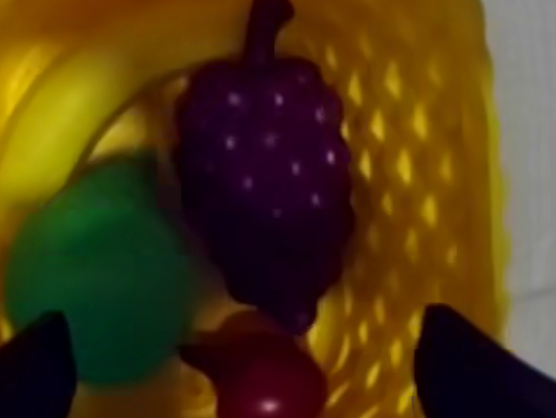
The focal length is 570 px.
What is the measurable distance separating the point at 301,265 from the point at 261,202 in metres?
0.028

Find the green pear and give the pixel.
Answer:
(99, 272)

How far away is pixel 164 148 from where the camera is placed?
0.685ft

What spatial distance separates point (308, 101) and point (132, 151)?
0.069 metres

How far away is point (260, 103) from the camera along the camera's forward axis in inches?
7.48

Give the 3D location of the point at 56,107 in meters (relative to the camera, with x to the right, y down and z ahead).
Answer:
(-0.076, -0.035, 0.182)

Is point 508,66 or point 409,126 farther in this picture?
point 508,66

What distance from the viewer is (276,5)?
7.56 inches

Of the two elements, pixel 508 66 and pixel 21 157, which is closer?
pixel 21 157

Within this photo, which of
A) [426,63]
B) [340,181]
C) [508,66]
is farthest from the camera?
[508,66]

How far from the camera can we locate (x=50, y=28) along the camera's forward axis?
181mm

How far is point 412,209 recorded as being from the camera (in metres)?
0.201

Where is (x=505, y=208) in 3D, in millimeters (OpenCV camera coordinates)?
(114, 0, 269)

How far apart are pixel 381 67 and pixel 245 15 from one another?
5.2 cm

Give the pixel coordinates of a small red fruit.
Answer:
(264,388)

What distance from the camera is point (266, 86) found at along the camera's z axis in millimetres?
190

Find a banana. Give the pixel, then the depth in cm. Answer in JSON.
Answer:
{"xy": [60, 111], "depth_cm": 18.3}

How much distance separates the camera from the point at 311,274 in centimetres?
20.7

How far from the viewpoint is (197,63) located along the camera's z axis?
0.199m

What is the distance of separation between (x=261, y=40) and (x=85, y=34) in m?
0.063
